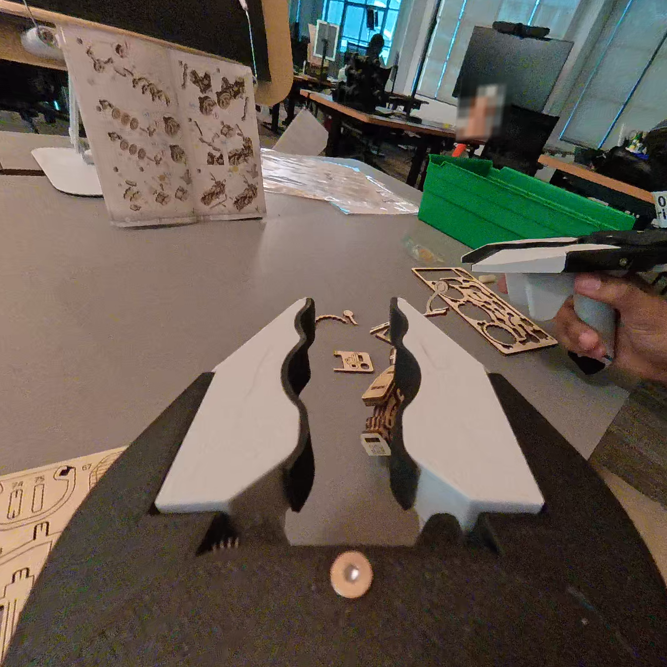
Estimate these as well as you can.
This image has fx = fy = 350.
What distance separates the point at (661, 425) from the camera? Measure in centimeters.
150.8 cm

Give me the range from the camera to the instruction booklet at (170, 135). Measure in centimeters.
37.9 cm

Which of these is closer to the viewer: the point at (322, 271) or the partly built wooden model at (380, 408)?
the partly built wooden model at (380, 408)

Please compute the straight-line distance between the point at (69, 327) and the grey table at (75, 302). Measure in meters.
0.030 m

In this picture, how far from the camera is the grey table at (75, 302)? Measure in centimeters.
27.2 cm

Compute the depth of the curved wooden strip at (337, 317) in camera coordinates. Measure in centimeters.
32.0 cm

